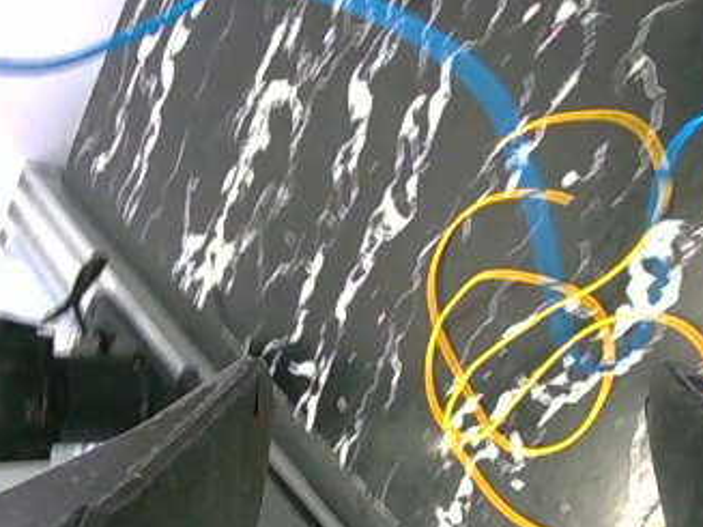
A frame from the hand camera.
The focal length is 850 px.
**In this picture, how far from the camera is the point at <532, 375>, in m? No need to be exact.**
0.38 m.

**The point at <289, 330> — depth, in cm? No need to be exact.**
51 cm.

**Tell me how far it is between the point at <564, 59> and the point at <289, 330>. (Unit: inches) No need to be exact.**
9 in.

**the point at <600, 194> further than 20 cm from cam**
Yep.

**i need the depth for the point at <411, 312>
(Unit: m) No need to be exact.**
0.44 m.

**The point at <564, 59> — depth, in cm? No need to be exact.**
39 cm.

